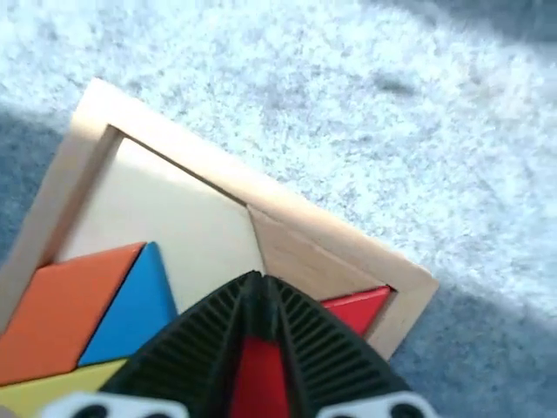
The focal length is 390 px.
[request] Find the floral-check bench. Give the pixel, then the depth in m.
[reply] floral-check bench not found
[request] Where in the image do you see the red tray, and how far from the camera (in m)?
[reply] not in this picture
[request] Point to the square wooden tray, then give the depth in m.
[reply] 338,233, 0.126 meters
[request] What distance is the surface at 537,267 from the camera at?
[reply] 0.125 meters
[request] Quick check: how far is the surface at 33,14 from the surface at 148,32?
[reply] 0.038 meters
